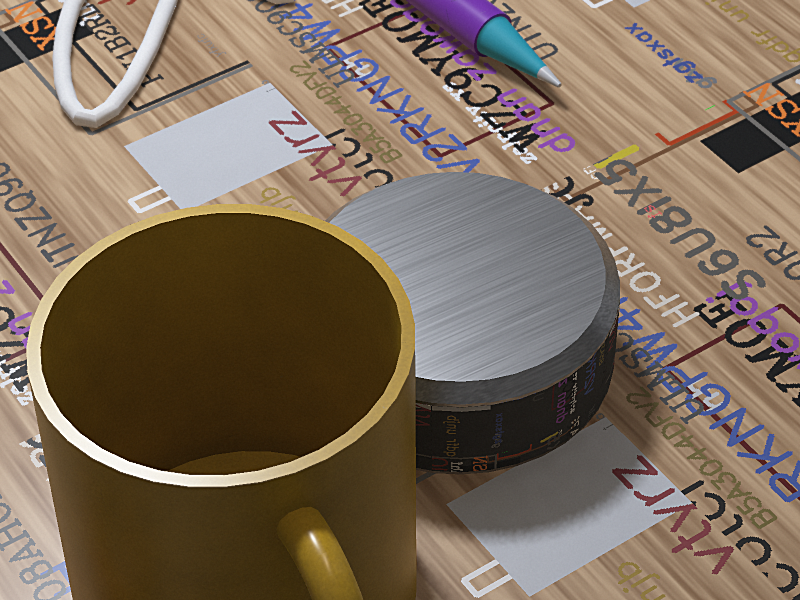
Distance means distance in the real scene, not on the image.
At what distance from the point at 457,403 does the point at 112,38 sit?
21.4 centimetres

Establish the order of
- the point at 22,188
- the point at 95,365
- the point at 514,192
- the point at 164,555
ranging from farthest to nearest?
1. the point at 22,188
2. the point at 514,192
3. the point at 95,365
4. the point at 164,555

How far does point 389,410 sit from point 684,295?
6.64 inches

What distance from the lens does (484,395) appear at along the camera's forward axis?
1.726ft

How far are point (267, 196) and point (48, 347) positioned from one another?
16.3cm

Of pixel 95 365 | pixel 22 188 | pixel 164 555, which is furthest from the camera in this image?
pixel 22 188

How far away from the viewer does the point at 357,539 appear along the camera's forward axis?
465 mm

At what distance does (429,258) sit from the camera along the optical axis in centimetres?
55.6

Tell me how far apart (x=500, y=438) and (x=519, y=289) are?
4.0 centimetres

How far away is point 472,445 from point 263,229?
8.5cm

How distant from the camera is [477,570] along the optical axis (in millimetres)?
529

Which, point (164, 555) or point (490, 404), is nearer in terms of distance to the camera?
point (164, 555)

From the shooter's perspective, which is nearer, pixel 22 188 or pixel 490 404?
pixel 490 404

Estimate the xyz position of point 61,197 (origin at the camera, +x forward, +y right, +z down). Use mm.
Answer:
(625, -99, -30)

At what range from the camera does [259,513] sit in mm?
442

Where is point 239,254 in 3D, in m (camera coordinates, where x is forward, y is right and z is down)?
(0.500, -0.038, -0.011)

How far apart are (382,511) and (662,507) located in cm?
10.2

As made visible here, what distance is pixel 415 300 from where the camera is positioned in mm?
545

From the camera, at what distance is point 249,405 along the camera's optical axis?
53.8 cm

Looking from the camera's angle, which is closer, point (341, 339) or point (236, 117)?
point (341, 339)

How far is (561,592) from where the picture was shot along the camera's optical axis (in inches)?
20.62

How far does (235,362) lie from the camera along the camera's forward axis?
52.7cm

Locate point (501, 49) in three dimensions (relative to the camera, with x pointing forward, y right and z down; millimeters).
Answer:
(655, 31, -77)
